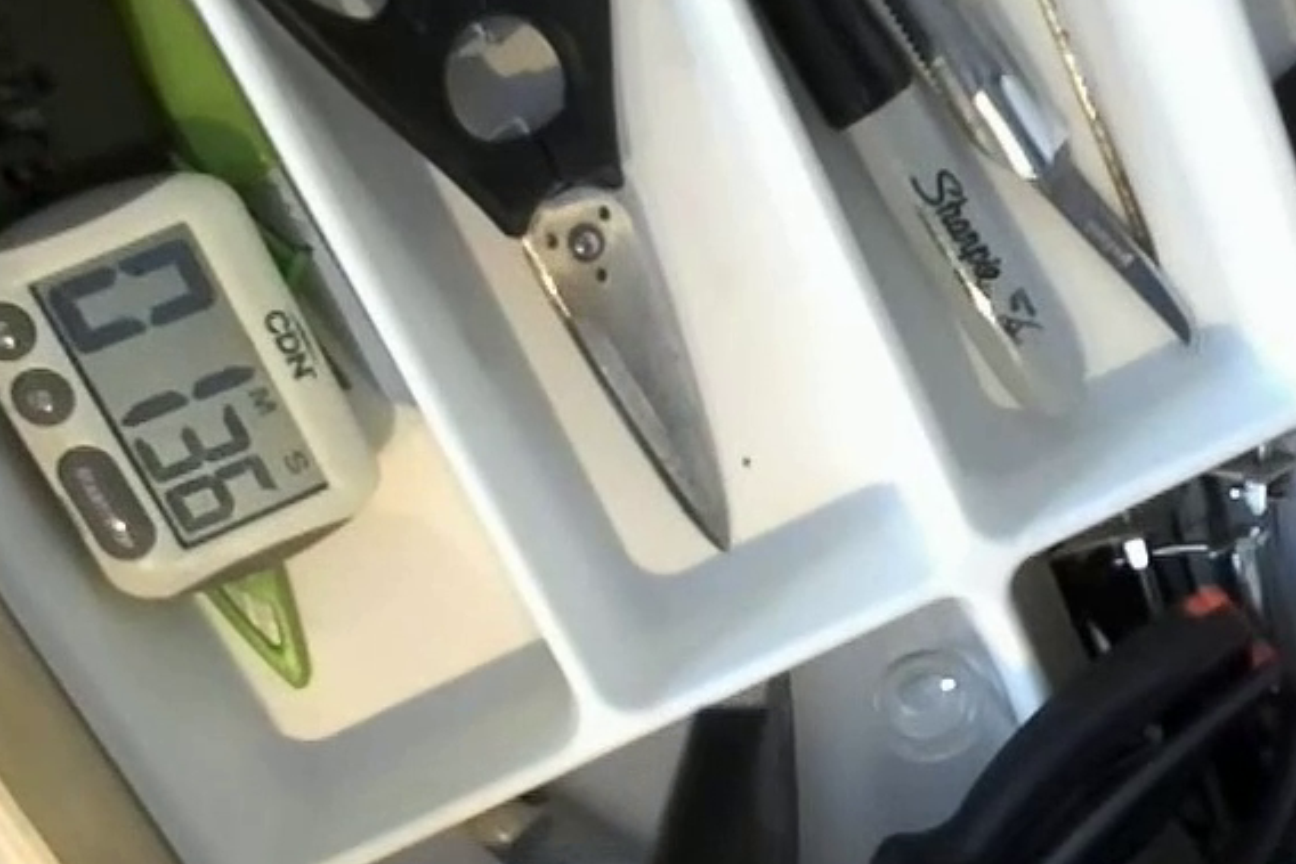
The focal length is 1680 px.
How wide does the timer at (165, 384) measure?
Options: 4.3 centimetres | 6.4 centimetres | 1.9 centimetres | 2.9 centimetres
6.4 centimetres
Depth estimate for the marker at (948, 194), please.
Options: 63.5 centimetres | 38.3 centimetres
38.3 centimetres
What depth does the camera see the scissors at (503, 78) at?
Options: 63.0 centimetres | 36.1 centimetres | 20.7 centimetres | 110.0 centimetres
36.1 centimetres
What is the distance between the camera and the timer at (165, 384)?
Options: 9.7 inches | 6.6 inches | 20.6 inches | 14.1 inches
14.1 inches
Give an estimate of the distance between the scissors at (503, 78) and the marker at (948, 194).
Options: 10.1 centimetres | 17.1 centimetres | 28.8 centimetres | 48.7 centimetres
10.1 centimetres
